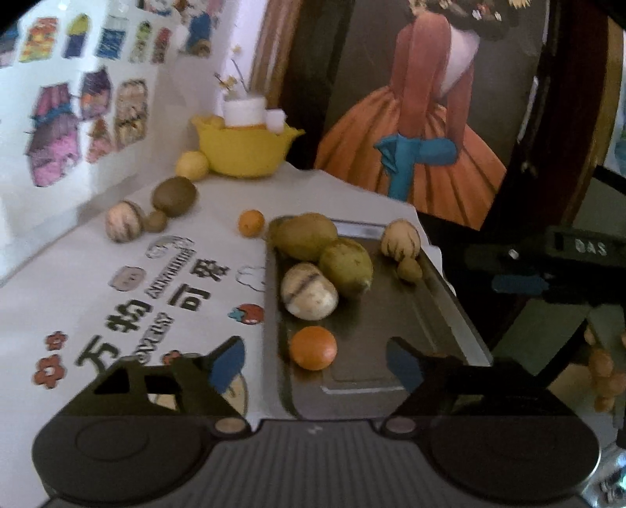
**Of the spot at x=234, y=324 and the spot at x=411, y=259, which one is farther from the camera?**
spot at x=411, y=259

**Compute the norm of the vector from the printed tablecloth at x=117, y=281 to the larger brown fruit at x=303, y=236. Give it in millimetres. Leave out the unit.**
199

**So how far away from us is the green-brown mango at x=346, y=267 in this picture? Give it in millimetres. Leave out the unit.**
267

**Please tell me the depth of the yellow bowl at x=244, y=151 as seen from the camera. Give it in millimetres. Leave out the unit.**
466

**Find the distance between the small brown fruit at x=409, y=268 and the camera. Give it in millimetres. Leave out the unit.**
326

**is the printed tablecloth at x=117, y=281 closer than 110mm to the camera**
No

